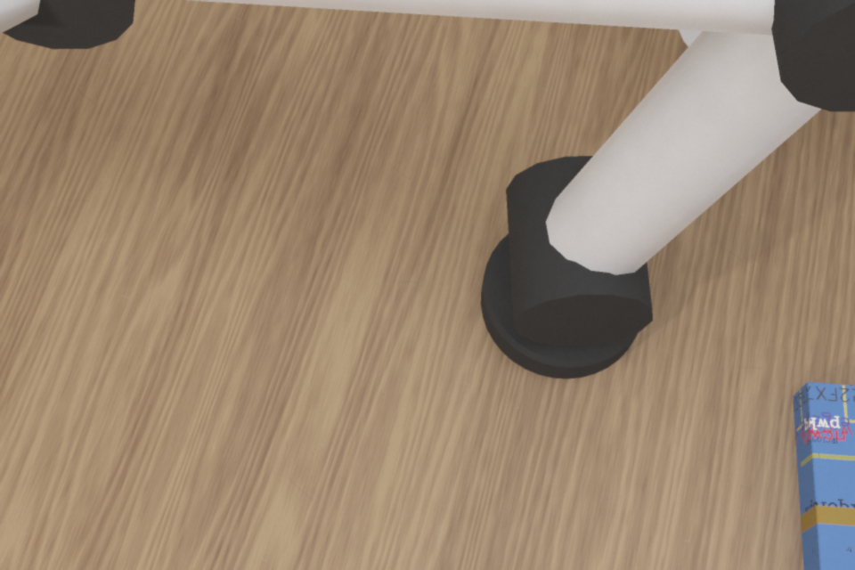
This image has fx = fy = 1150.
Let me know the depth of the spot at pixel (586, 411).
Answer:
I'd say 35.2 inches.
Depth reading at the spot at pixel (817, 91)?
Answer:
About 21.8 inches from the camera.
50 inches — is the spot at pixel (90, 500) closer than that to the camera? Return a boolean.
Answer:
True
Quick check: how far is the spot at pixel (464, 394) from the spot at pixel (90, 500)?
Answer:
Roughly 11.6 inches in a straight line.
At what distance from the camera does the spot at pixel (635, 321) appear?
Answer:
I'd estimate 32.4 inches.
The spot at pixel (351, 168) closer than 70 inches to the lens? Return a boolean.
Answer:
True
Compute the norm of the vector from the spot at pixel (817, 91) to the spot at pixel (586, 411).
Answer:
It comes to 15.7 inches.
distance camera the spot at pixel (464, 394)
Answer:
That's 35.4 inches.
